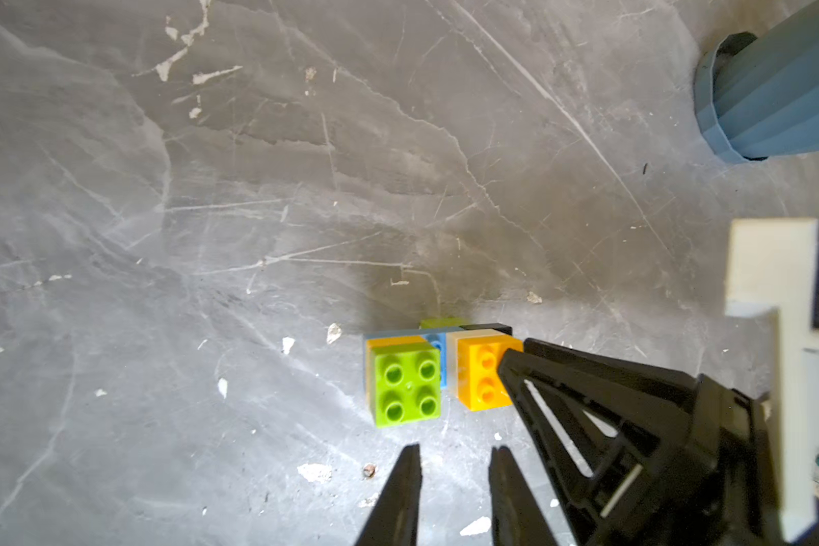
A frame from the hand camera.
Question: left or right of the jaws: the green brick at x=402, y=367
Answer in a sentence.
Answer: Relative to the end effector, the green brick at x=402, y=367 falls on the left.

Question: Could you estimate how far the green brick at x=402, y=367 is from the camera? No need to be exact. Answer in a sentence.
Answer: Seen from the camera, the green brick at x=402, y=367 lies at a depth of 15 cm.

